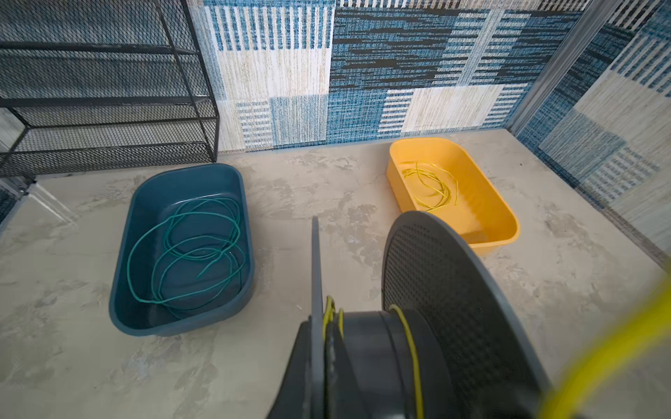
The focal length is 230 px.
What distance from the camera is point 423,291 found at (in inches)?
4.72

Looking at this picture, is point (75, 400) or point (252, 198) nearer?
point (75, 400)

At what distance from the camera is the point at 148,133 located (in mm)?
465

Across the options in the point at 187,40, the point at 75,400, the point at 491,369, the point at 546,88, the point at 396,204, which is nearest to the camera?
the point at 491,369

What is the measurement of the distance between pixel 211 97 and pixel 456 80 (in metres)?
0.55

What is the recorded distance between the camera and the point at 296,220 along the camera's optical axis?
16.98 inches

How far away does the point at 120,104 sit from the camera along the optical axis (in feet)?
1.34

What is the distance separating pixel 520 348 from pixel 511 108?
0.81 meters

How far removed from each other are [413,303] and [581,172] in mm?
735

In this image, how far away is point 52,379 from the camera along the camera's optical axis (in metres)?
0.28

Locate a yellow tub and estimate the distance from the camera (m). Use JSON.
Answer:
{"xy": [508, 224], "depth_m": 0.388}

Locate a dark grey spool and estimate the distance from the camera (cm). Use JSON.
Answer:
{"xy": [366, 362], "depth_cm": 9.6}

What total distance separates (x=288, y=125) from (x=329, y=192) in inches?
7.34

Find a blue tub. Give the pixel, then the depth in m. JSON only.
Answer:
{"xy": [181, 326], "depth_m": 0.262}

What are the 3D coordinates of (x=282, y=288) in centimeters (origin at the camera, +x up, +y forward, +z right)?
(-12.2, 35.6, -6.0)

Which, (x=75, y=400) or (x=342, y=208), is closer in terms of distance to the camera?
(x=75, y=400)

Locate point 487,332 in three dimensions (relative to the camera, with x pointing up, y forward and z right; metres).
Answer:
(-0.042, 0.081, 0.057)

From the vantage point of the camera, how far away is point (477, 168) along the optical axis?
1.472ft

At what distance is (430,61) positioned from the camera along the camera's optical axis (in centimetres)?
51.8

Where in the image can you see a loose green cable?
(188, 250)

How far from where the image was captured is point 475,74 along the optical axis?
1.850 ft
